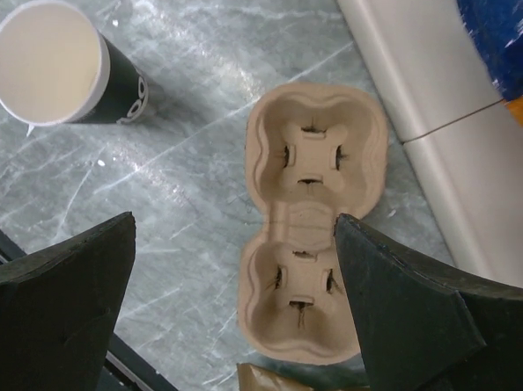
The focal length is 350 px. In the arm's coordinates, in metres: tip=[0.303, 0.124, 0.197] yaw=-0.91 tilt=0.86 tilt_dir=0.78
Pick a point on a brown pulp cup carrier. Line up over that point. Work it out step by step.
Brown pulp cup carrier: at (316, 145)
Spot straight below the gripper: (263, 198)
Error right in the picture ≈ 0.042 m
Error up in the picture ≈ 0.044 m
Picture right, in the arm's axes = (cos(yaw), sin(yaw)) = (cos(-0.91), sin(-0.91)) = (0.614, -0.790)
Picture up, in the arm's axes = (-sin(yaw), cos(yaw)) = (0.790, 0.614)
Move = error right * picture right + error up * picture up = 0.042 * (0.614, -0.790) + 0.044 * (0.790, 0.614) = (0.061, -0.006) m
Goal = tip + move = (0.303, 0.124) + (0.061, -0.006) = (0.364, 0.118) m
Distance to move = sqrt(0.061^2 + (-0.006)^2) = 0.061 m
Lined up before moving (within 0.02 m)? 0.061 >= 0.02, so no
